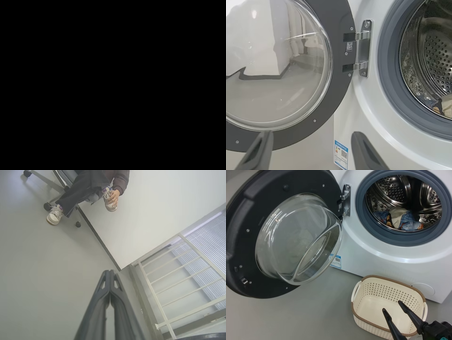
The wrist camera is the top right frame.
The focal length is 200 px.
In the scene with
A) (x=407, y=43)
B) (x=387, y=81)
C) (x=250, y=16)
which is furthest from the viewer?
(x=407, y=43)

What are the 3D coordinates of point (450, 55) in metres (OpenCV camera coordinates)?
(0.380, -0.095, 0.767)

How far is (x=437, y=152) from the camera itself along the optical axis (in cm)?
47.1

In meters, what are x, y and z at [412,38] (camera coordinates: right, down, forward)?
(0.258, -0.161, 0.794)

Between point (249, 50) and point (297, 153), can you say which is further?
point (297, 153)

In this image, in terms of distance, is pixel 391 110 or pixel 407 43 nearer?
pixel 391 110

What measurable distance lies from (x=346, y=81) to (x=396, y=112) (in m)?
0.15

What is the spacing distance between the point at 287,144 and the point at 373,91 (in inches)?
10.79

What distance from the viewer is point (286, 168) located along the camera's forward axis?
0.74m

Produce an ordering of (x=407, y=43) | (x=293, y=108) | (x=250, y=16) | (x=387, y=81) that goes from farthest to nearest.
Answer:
(x=407, y=43)
(x=387, y=81)
(x=293, y=108)
(x=250, y=16)

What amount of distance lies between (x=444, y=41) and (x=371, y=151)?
784mm

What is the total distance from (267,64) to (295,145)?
58.5cm

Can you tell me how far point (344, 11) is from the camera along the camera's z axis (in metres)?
0.48

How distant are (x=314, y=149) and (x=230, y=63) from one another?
23.85 inches

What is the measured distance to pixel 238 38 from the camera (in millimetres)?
360

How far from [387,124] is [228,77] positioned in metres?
0.41

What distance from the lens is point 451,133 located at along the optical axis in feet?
1.47

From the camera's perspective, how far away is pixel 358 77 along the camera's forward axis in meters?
0.58

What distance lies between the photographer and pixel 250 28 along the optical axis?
367 mm

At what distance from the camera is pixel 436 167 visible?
467mm

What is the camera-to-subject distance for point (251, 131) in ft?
1.47

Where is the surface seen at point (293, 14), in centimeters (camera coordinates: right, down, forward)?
(-8.7, -13.3, 39.2)

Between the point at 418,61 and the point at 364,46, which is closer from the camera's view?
the point at 364,46
